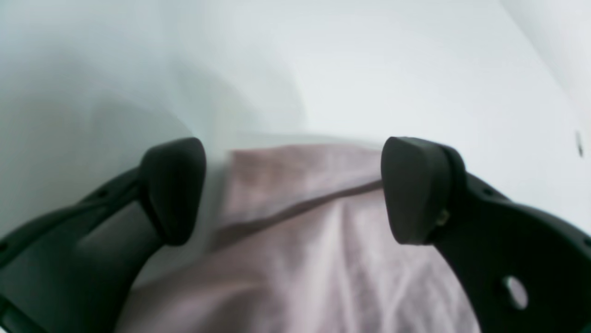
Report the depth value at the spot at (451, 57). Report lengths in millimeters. 256 mm
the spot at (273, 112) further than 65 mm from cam Yes
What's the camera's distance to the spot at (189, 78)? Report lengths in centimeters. 12.7 cm
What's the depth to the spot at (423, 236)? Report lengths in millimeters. 77 mm
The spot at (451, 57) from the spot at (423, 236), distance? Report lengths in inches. 10.0 in
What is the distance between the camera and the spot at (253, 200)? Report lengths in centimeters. 13.5 cm
